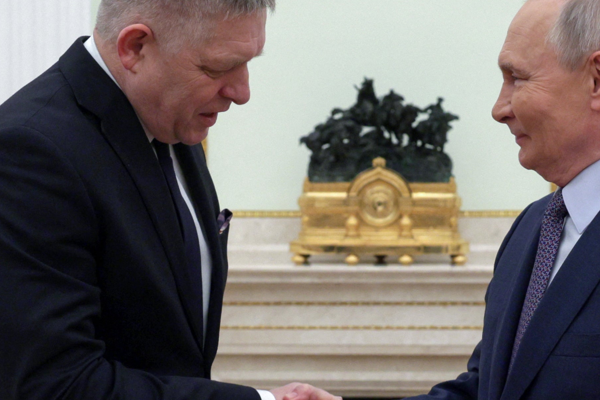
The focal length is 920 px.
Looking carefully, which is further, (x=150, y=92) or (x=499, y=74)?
(x=499, y=74)

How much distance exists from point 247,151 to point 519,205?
55.3 inches

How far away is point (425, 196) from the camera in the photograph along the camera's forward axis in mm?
4264

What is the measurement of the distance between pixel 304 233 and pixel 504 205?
1.05 meters

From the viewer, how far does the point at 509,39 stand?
5.35 ft

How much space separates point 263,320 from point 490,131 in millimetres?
1472

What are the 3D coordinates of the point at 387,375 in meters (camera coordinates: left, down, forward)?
(-0.42, 0.84, 4.37)

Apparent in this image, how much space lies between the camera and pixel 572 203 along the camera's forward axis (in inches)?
60.3

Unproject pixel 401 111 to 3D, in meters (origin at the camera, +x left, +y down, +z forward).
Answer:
(-0.47, -0.41, 4.27)

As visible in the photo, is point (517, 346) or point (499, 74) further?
point (499, 74)

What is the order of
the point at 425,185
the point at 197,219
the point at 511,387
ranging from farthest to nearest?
the point at 425,185 → the point at 197,219 → the point at 511,387

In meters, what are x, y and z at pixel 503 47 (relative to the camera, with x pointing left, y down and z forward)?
(-0.36, -0.27, 1.59)

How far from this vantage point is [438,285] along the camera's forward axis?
4264 mm

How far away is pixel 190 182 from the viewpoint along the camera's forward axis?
1.87m

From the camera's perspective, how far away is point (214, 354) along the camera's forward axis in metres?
1.76

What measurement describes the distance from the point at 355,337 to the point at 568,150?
2.87 m

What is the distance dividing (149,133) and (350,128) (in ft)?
8.48

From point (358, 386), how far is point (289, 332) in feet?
1.43

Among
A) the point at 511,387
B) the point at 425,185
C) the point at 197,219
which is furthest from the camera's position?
the point at 425,185

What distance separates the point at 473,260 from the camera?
14.5 feet

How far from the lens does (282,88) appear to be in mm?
4660

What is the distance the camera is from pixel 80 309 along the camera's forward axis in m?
1.49

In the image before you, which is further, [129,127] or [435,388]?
[435,388]
